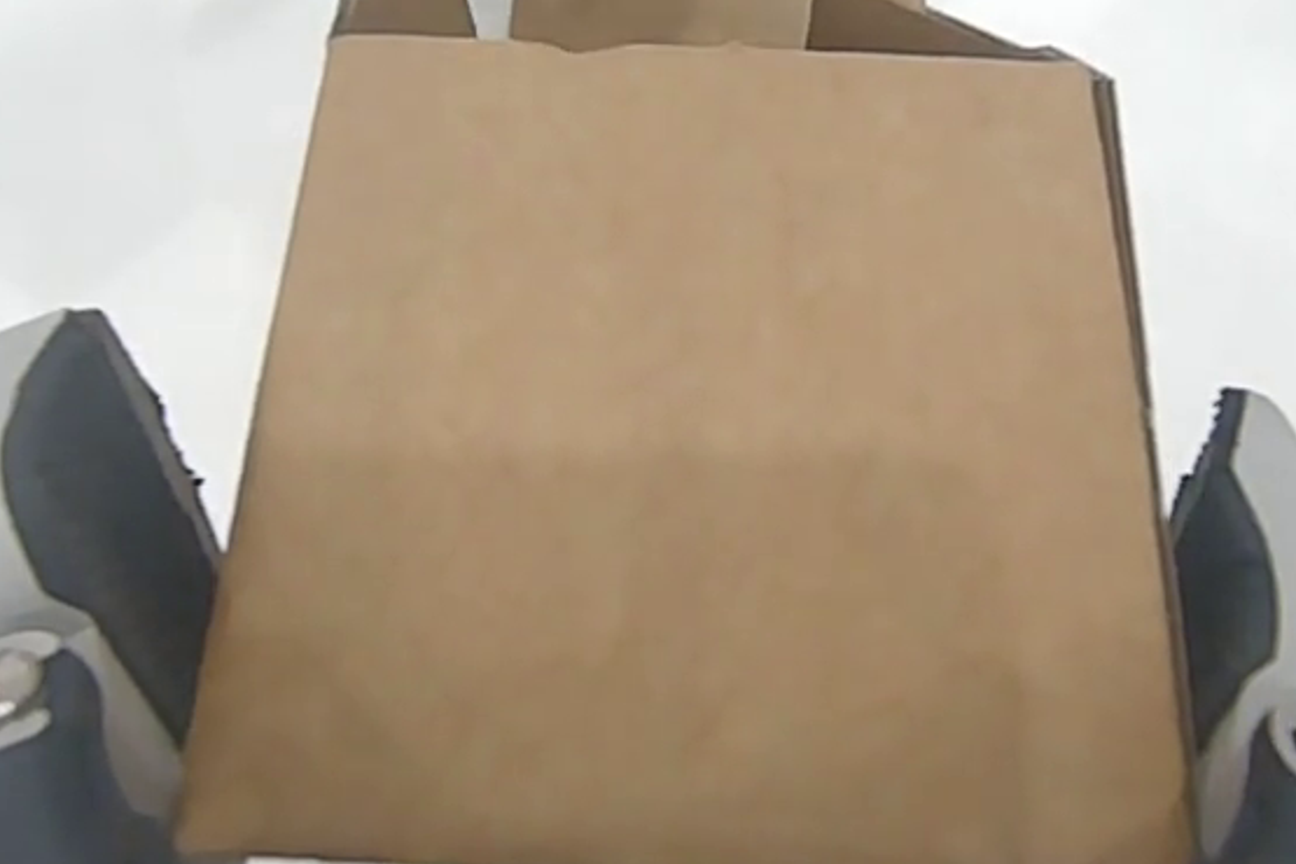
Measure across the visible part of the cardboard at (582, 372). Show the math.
Real span ≈ 8.1 cm
Opposite edges: (263, 357), (1147, 399)
Span in pixels = √((1147 - 263)² + (399 - 357)²) = 885 px
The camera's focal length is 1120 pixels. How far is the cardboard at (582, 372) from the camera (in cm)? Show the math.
Depth = focal length × real span / span in pixels = 1120 × 8.1 / 885 = 10.3 cm
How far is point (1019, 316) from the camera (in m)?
0.10
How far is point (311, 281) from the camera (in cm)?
10.8
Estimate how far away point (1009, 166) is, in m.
0.11
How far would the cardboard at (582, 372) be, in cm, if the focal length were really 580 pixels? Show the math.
Depth = focal length × real span / span in pixels = 580 × 8.1 / 885 = 5.3 cm
